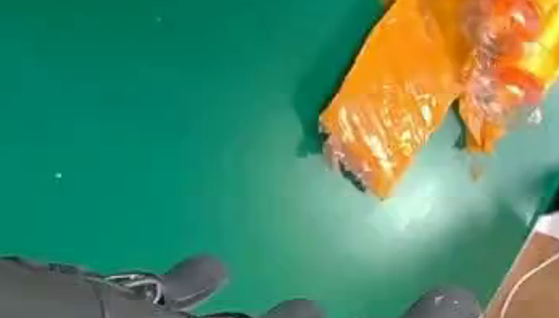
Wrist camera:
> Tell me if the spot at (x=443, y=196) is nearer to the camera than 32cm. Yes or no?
No
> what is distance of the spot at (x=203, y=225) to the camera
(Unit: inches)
About 17in.
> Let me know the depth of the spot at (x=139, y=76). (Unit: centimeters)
Close to 36cm.
